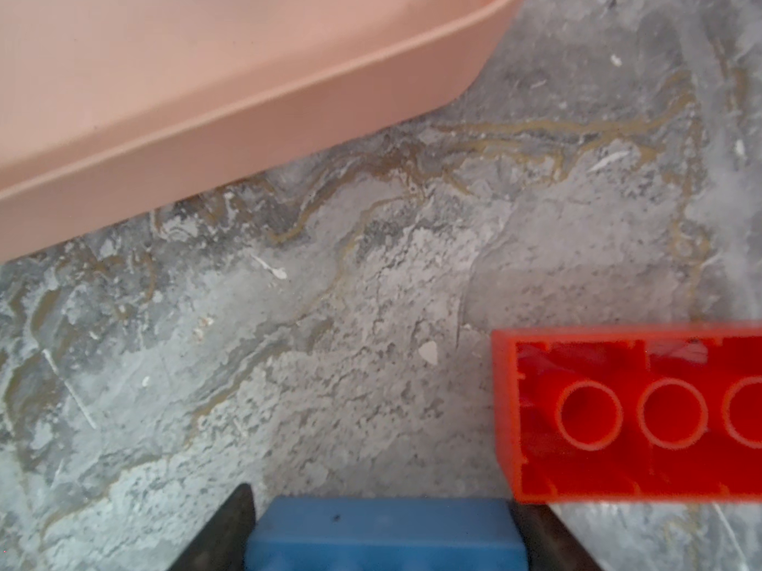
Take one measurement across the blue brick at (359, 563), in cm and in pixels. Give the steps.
True span ≈ 5.8 cm
Opposite edges: (246, 563), (526, 563)
Span in pixels = 526 − 246 = 280 px
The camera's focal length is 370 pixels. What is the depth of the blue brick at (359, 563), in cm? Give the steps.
Distance = focal length × true span / span in pixels = 370 × 5.8 / 280 = 7.7 cm
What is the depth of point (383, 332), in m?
0.101
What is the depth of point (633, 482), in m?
0.075
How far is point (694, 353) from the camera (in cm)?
8.8
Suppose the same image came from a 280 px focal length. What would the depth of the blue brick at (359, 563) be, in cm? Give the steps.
Distance = focal length × true span / span in pixels = 280 × 5.8 / 280 = 5.8 cm
